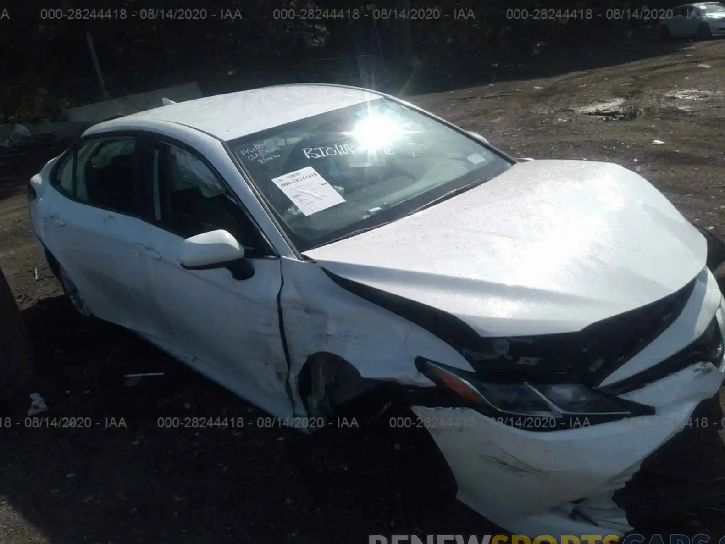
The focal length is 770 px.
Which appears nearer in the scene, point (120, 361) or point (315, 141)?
point (315, 141)

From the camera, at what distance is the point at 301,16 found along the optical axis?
1032 inches

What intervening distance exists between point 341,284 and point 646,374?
1.22 m

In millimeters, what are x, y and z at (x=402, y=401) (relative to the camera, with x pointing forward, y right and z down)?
(3291, 172, 549)

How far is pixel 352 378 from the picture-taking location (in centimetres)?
350

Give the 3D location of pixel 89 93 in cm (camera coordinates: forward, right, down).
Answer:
(2008, -709, -464)

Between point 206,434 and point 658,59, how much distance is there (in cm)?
1890

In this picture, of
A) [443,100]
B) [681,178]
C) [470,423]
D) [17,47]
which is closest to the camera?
[470,423]

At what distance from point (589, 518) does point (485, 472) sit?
39cm

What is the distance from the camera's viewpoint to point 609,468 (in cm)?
262

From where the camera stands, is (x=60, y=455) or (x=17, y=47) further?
(x=17, y=47)

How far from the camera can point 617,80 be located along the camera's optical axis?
16.0 metres

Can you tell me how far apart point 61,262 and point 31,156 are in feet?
38.9

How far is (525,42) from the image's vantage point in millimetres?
30349

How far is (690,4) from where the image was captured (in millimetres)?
25446

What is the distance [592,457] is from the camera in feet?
8.56

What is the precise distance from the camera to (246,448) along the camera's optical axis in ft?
13.1

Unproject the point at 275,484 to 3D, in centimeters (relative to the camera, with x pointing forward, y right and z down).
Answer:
(368, -41, 100)

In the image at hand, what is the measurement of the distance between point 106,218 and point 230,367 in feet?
4.41

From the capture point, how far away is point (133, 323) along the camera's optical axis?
4.80 m

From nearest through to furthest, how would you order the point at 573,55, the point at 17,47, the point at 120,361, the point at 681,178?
the point at 120,361 < the point at 681,178 < the point at 17,47 < the point at 573,55

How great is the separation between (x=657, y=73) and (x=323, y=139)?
46.9 ft

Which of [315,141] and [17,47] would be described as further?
[17,47]
